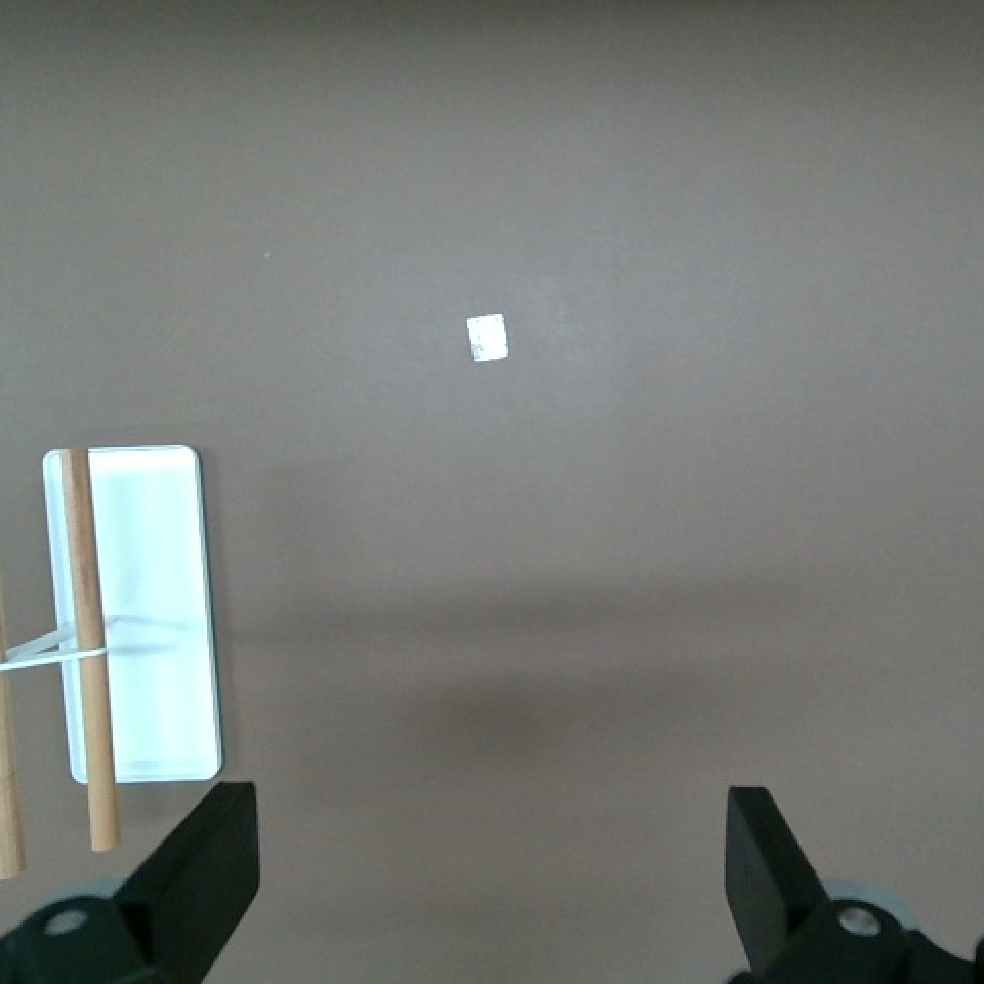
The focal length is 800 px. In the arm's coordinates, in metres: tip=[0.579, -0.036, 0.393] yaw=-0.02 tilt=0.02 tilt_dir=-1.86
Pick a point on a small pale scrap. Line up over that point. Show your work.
Small pale scrap: pixel (486, 329)
Where the gripper would land: (535, 527)
Offset right in the image: about -0.032 m
Offset up in the image: about 0.139 m
Image right, in the arm's axes = (cos(yaw), sin(yaw)) = (cos(-0.02), sin(-0.02)) = (1.000, -0.020)
Image up, in the arm's axes = (-sin(yaw), cos(yaw)) = (0.020, 1.000)
Move = offset right * image right + offset up * image up = -0.032 * (1.000, -0.020) + 0.139 * (0.020, 1.000) = (-0.029, 0.140) m
Target = tip + move = (0.579, -0.036) + (-0.029, 0.140) = (0.550, 0.104) m
Length of the move = sqrt((-0.029)^2 + 0.140^2) = 0.143 m
Lined up to begin with (within 0.02 m)? 0.143 >= 0.02, so no
